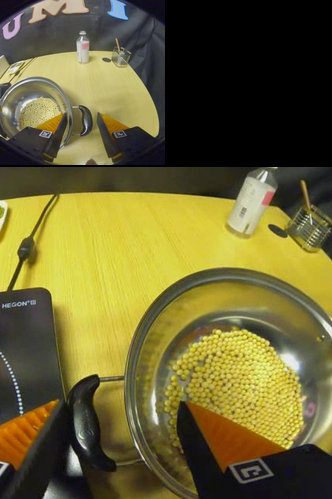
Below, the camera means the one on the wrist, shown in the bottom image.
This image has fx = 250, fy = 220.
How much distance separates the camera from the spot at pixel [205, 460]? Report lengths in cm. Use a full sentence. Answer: The spot at pixel [205, 460] appears at a camera distance of 9.8 centimetres.
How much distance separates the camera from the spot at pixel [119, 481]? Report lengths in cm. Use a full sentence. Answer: The spot at pixel [119, 481] appears at a camera distance of 18.2 centimetres.
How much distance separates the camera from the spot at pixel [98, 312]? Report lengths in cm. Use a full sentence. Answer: The spot at pixel [98, 312] appears at a camera distance of 26.7 centimetres.
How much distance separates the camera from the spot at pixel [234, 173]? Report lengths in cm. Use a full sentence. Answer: The spot at pixel [234, 173] appears at a camera distance of 42.5 centimetres.
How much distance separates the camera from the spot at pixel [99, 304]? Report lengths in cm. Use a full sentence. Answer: The spot at pixel [99, 304] appears at a camera distance of 27.3 centimetres.
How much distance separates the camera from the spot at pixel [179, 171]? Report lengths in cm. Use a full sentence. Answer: The spot at pixel [179, 171] appears at a camera distance of 40.2 centimetres.
